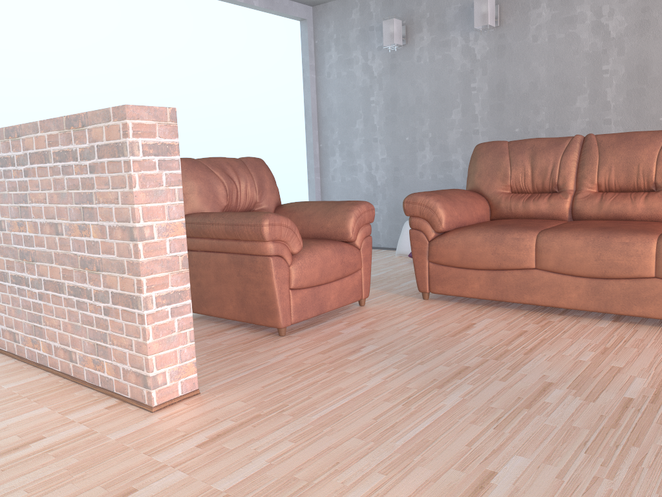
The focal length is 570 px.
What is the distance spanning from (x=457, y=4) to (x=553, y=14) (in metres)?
0.84

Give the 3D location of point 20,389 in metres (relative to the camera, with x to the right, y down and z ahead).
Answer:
(-1.25, 0.56, 2.30)

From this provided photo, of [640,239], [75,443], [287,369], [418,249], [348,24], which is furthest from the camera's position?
[348,24]

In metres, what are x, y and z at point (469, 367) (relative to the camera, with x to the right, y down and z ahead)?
(0.56, 0.48, 2.32)

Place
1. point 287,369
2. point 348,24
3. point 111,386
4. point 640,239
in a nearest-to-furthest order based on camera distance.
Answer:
point 111,386 → point 287,369 → point 640,239 → point 348,24

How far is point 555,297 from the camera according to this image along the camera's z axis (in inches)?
118

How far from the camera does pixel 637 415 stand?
6.00 feet

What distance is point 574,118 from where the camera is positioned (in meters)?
4.45

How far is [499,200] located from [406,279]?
0.87 m

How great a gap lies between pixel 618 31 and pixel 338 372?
11.4 ft

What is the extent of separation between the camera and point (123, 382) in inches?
83.5

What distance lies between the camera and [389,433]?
1.78m

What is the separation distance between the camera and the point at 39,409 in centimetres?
208

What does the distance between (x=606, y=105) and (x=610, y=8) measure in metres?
0.70

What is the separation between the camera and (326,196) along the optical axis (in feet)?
20.0

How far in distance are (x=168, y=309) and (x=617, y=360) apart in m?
1.78

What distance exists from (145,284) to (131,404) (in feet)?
1.54

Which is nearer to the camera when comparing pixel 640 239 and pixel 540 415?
pixel 540 415

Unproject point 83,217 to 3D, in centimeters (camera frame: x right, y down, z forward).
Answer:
(-92, -11, 214)

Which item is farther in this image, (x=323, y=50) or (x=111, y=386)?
(x=323, y=50)

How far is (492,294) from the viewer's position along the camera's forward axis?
320cm

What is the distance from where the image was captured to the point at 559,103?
4.50 m

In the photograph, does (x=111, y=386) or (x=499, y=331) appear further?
(x=499, y=331)
